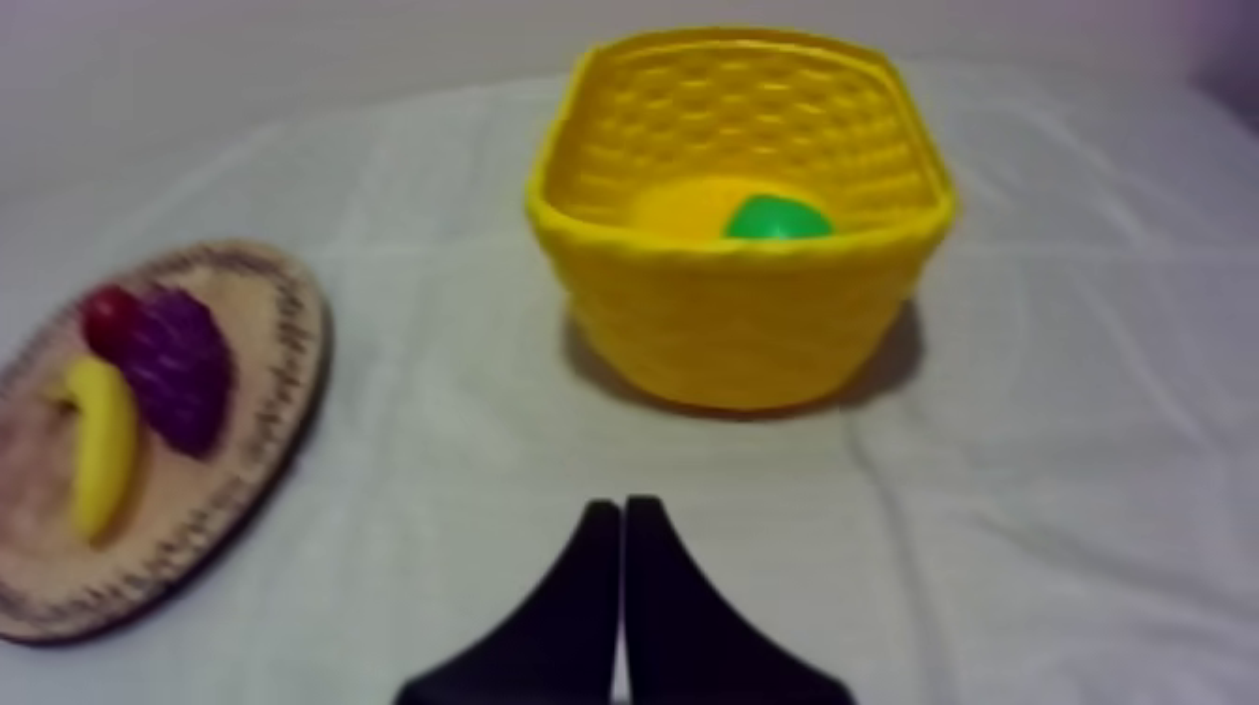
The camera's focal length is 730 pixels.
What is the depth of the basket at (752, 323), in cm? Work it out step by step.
True size: about 16.7 cm
Opposite edges: (528, 211), (951, 228)
Apparent size = sqrt((951 - 528)^2 + (228 - 211)^2) = 423 px
Distance from the camera = focal length * true size / apparent size = 730 * 16.7 / 423 = 28.8 cm
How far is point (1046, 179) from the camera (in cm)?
46.8
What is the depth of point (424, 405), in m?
0.348
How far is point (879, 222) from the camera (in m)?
0.375
